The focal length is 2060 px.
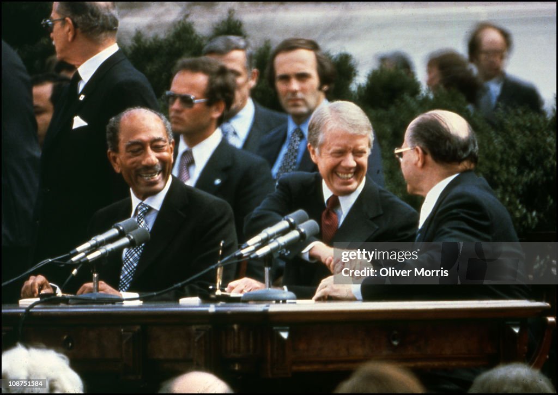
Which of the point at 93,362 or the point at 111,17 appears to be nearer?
the point at 93,362

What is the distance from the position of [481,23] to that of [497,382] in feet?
22.1

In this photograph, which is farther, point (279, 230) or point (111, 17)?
point (111, 17)

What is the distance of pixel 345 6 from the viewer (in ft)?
38.2

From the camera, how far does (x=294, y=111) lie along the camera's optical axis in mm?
10984

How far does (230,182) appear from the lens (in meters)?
10.5

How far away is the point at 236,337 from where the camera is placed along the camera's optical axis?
6.87m

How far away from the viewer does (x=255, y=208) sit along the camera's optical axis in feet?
32.3

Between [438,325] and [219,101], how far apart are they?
4.23 metres

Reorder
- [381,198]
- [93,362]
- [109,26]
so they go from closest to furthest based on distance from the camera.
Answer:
1. [93,362]
2. [381,198]
3. [109,26]

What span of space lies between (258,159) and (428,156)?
7.99ft

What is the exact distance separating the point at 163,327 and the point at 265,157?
392 centimetres

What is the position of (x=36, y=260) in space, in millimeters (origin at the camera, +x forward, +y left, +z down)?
(10297, 1212, 313)

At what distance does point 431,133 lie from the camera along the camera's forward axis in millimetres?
8328

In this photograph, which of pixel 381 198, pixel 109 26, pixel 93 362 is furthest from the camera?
pixel 109 26

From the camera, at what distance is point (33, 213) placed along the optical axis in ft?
34.4

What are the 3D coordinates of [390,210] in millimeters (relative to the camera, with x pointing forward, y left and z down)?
(8977, -487, 57)

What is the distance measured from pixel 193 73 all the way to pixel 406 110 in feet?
4.44

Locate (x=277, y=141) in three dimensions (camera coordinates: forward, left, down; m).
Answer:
(10.95, 0.01, -0.30)

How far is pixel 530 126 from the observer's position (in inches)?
475

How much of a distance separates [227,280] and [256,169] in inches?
59.7

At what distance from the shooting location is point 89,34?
1069cm
